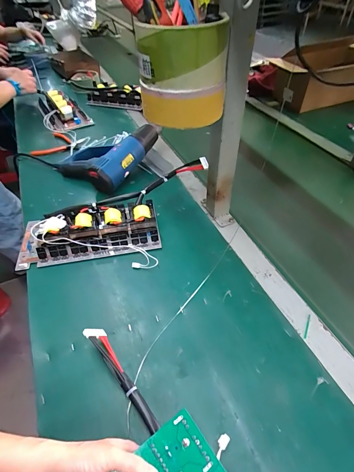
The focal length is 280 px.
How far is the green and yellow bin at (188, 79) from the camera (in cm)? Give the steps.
Endpoints: (181, 25), (181, 129)
Actual size: about 14.2 cm
Apparent size = 129 - 25 = 104 px
Distance from the camera = focal length * actual size / apparent size = 280 * 14.2 / 104 = 38.2 cm
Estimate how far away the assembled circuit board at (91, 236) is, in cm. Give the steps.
Endpoints: (22, 243), (161, 239)
Actual size: about 29.0 cm
Apparent size = sqrt((161 - 22)^2 + (243 - 239)^2) = 139 px
Distance from the camera = focal length * actual size / apparent size = 280 * 29.0 / 139 = 58.4 cm
